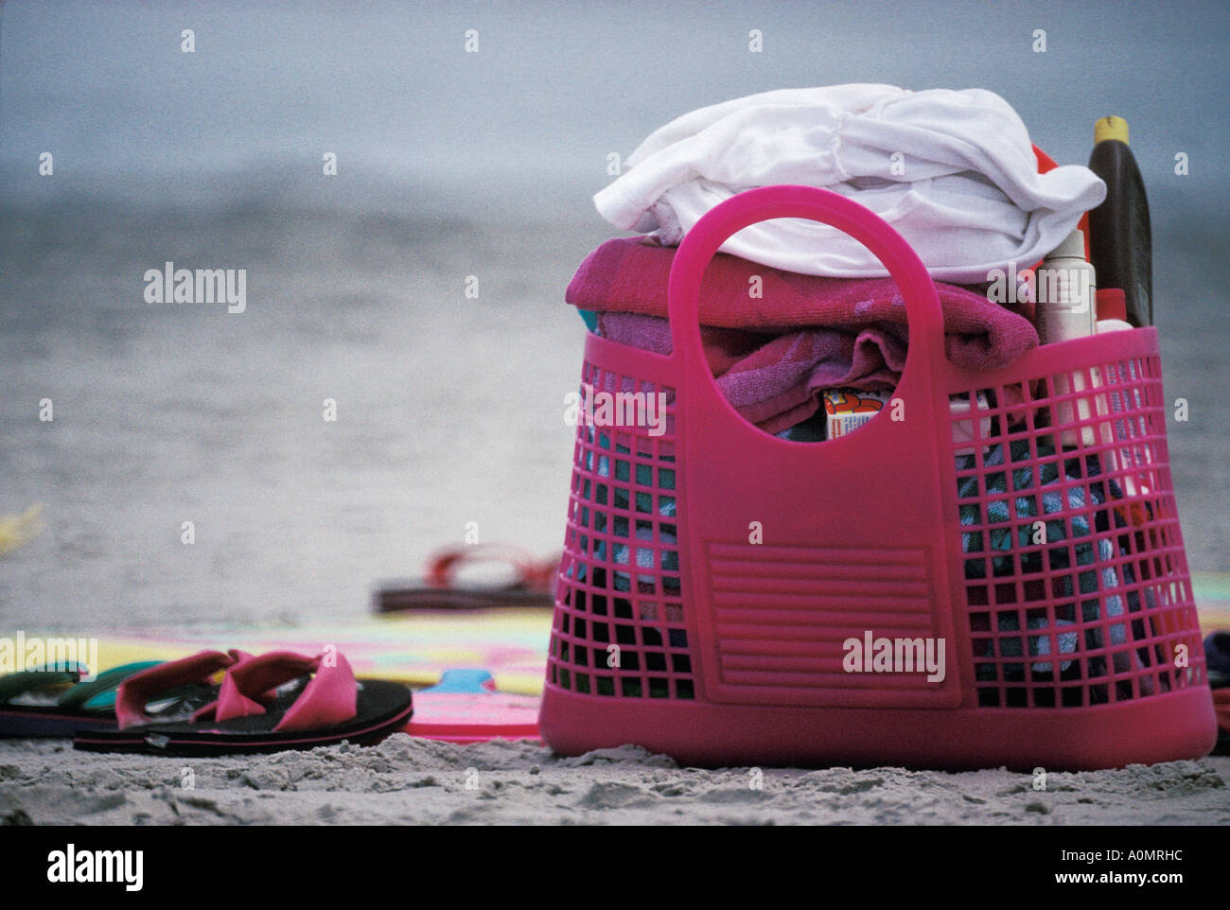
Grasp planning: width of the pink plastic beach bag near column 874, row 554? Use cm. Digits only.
37.0

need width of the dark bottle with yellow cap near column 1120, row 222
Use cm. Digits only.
4.1

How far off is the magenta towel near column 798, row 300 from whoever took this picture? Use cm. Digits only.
108.4

